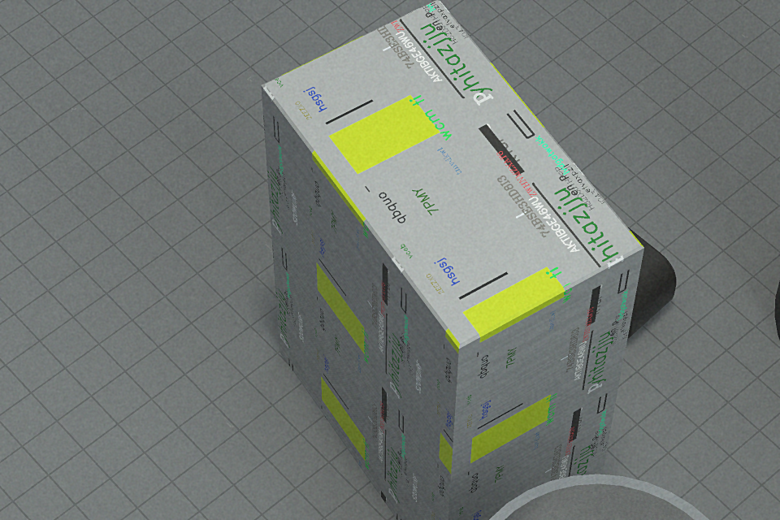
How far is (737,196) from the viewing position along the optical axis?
2.596ft

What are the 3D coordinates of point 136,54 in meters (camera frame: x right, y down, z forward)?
(-0.095, -0.076, 0.825)

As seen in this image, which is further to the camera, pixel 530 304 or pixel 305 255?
pixel 305 255

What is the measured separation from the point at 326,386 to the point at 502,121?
0.137 meters

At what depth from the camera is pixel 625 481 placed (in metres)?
0.608

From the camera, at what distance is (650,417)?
2.434ft

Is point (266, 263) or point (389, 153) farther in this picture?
point (266, 263)

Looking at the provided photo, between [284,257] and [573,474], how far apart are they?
0.113 meters

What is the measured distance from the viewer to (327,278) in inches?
26.03

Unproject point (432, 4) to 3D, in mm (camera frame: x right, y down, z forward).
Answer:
(12, -74, 645)

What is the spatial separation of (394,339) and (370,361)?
0.109 ft

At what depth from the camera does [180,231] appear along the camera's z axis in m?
0.782

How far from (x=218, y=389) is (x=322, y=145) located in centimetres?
15.5

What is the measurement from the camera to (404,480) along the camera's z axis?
0.690 m

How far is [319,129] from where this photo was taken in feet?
2.034

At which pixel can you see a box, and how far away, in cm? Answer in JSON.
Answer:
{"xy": [443, 271], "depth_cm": 59.4}

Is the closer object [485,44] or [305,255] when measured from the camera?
[305,255]

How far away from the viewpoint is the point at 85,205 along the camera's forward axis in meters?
0.787
